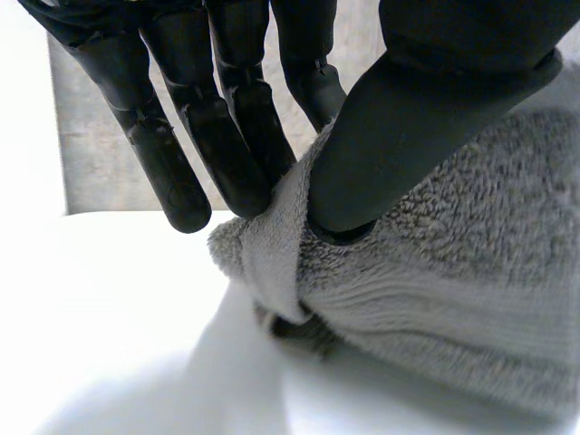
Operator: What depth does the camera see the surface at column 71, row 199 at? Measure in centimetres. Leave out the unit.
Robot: 63.0
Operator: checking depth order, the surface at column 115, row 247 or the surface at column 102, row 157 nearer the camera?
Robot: surface at column 115, row 247
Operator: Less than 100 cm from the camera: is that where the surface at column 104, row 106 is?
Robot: yes
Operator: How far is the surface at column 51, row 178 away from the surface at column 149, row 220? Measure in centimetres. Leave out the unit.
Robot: 17.4
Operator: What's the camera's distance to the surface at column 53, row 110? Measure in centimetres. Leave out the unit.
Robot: 58.3
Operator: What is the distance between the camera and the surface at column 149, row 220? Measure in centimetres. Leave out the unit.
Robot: 58.1
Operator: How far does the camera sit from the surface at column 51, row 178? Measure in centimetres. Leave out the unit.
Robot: 57.5
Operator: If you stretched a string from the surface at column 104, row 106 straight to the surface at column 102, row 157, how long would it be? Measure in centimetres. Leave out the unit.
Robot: 8.7
